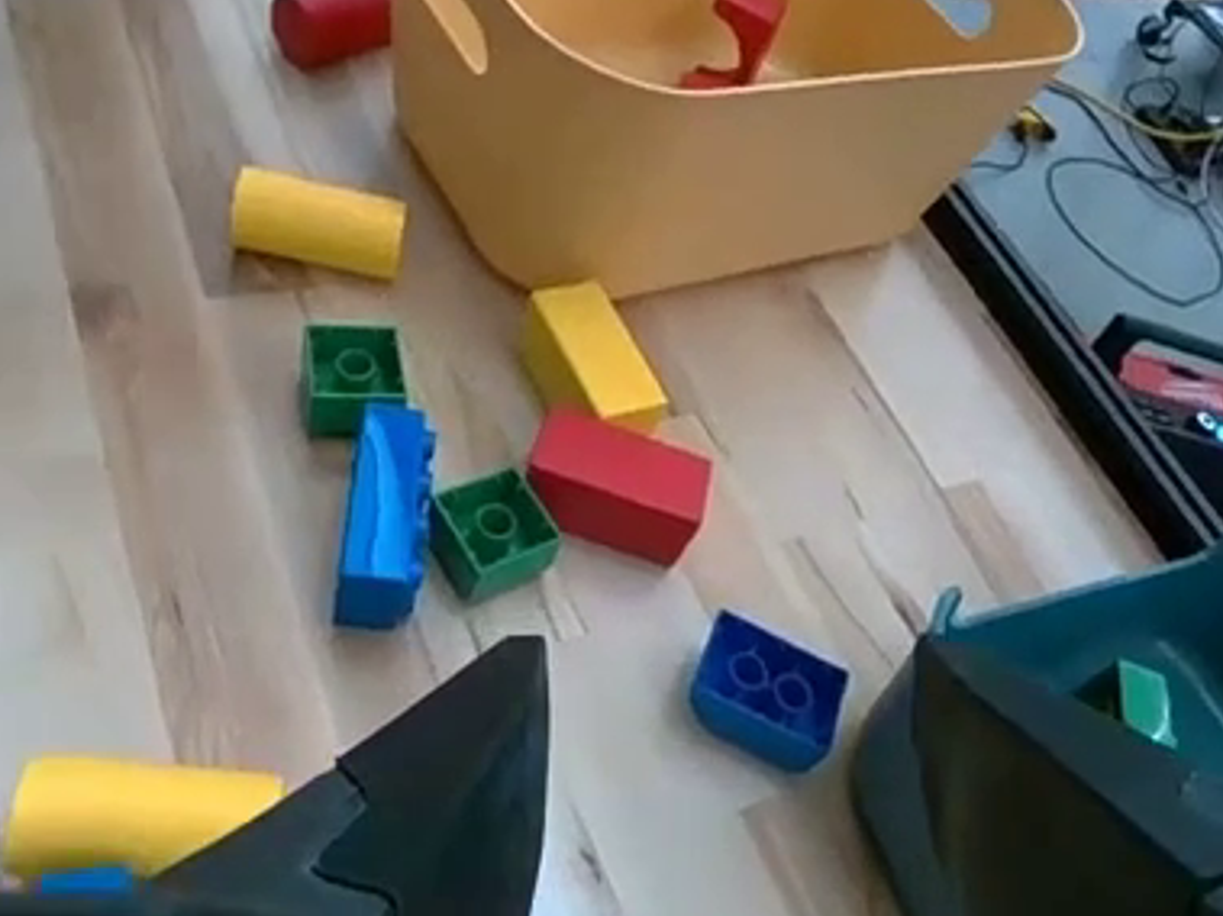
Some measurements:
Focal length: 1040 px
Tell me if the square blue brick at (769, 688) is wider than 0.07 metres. No
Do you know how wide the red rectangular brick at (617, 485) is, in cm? About 4.1 centimetres.
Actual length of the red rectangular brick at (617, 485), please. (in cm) It's 6.0 centimetres long.
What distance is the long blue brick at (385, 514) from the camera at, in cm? Somewhere near 30.8 centimetres.
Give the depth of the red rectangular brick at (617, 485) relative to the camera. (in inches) It's 13.6 inches away.
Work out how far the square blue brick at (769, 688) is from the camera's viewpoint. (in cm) Close to 33.3 centimetres.
